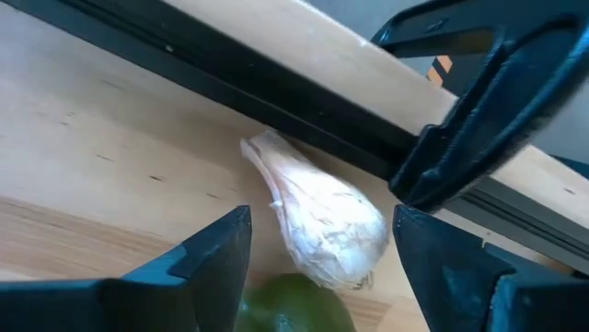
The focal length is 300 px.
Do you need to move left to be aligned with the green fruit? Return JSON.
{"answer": true}
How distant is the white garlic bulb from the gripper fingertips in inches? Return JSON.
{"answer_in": 0.4}
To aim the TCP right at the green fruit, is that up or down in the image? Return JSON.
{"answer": "down"}
